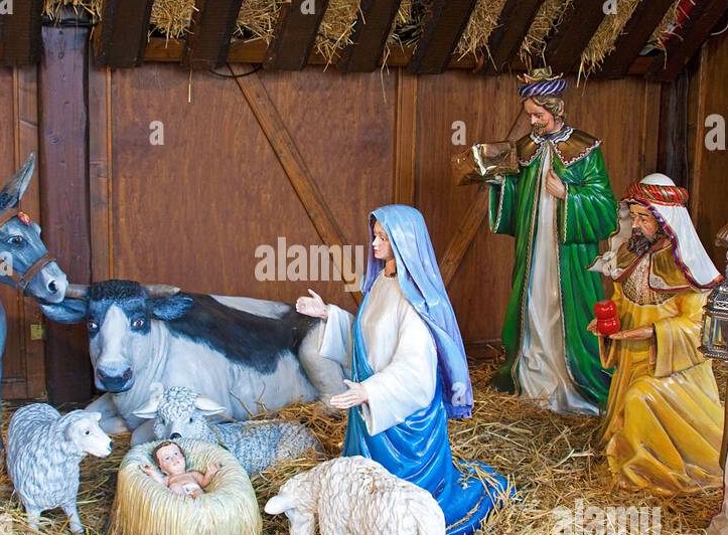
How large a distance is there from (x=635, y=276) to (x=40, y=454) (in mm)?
2878

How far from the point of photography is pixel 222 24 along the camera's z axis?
6.50 meters

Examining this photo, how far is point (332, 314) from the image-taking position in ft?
16.2

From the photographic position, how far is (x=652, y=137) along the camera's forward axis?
840 cm

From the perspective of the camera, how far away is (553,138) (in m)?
6.75

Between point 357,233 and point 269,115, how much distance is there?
103cm

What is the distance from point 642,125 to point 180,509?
208 inches

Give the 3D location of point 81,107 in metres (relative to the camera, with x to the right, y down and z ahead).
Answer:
(-1.68, -0.95, 6.55)

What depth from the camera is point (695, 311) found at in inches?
207

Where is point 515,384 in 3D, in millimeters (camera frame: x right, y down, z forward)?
(942, 736, 6989)

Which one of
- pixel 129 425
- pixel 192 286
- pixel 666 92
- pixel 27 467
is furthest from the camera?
pixel 666 92

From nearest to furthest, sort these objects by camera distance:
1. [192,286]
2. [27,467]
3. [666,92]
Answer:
[27,467] < [192,286] < [666,92]

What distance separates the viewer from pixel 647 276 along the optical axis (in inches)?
211

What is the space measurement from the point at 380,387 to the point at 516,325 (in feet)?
8.21

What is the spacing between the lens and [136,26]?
6.36 meters

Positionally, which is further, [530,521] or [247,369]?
[247,369]

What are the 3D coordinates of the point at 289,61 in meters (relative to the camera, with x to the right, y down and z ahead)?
(-0.46, -1.27, 6.94)

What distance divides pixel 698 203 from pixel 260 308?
363 cm

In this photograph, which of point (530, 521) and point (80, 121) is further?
point (80, 121)

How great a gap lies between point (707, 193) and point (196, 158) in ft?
12.4

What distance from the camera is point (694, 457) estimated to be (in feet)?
17.6

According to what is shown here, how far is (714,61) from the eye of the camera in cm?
812

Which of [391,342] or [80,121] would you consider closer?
[391,342]
